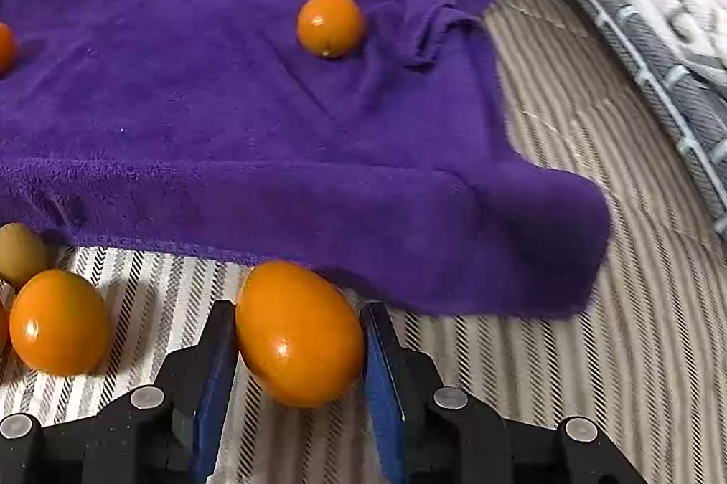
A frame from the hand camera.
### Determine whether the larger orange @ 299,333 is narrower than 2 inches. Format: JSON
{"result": true}

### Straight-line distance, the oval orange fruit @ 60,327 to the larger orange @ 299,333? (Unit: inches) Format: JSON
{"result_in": 2.8}

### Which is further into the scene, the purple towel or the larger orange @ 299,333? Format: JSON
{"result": "purple towel"}

